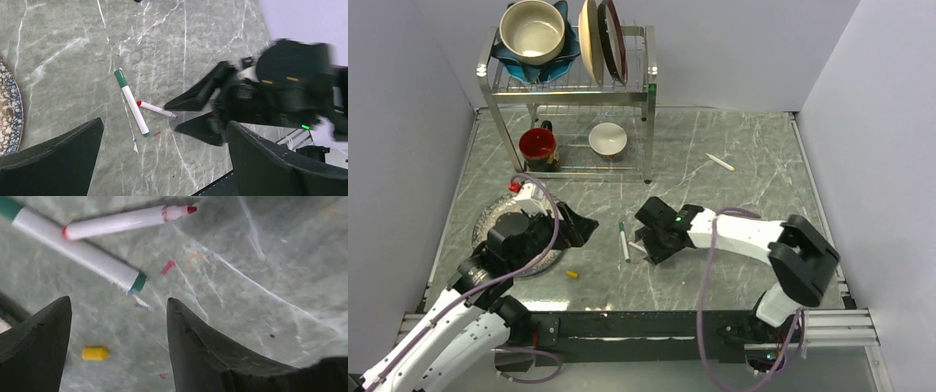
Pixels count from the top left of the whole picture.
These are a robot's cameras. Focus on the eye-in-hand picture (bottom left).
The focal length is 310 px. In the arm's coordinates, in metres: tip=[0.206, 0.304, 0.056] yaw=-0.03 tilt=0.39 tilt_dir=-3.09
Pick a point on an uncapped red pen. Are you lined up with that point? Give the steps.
Uncapped red pen: at (127, 222)
Spot straight below the gripper: (153, 237)
Error right in the image ≈ -0.013 m
Error up in the image ≈ 0.014 m
Image right, in the arm's axes = (cos(yaw), sin(yaw)) = (cos(-0.03), sin(-0.03)) = (1.000, -0.030)
Image up, in the arm's axes = (-sin(yaw), cos(yaw)) = (0.030, 1.000)
Move = error right * image right + error up * image up = -0.013 * (1.000, -0.030) + 0.014 * (0.030, 1.000) = (-0.013, 0.014) m
Target = tip + move = (0.206, 0.304) + (-0.013, 0.014) = (0.193, 0.318) m
Length of the move = sqrt((-0.013)^2 + 0.014^2) = 0.019 m
Lined up (within 0.02 m)? 0.019 < 0.02, so yes
